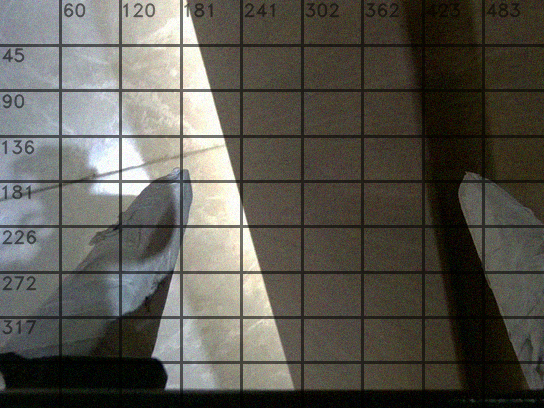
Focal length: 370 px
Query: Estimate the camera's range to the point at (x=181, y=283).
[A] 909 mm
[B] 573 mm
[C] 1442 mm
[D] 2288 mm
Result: B
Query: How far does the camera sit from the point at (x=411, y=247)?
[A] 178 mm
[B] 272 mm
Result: A
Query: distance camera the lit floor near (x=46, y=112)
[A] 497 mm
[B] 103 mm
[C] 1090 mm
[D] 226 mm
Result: A
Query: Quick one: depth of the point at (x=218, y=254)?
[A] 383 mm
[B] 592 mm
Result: B
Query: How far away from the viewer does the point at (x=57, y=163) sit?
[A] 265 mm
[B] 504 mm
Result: B
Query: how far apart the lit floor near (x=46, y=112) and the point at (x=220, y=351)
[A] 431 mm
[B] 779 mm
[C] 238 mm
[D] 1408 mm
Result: A
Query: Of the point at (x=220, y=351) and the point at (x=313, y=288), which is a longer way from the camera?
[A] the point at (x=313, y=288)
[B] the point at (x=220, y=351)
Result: B
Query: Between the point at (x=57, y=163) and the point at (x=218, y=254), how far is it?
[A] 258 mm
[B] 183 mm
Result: A
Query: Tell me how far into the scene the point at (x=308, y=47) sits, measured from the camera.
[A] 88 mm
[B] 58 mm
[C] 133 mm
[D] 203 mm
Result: D
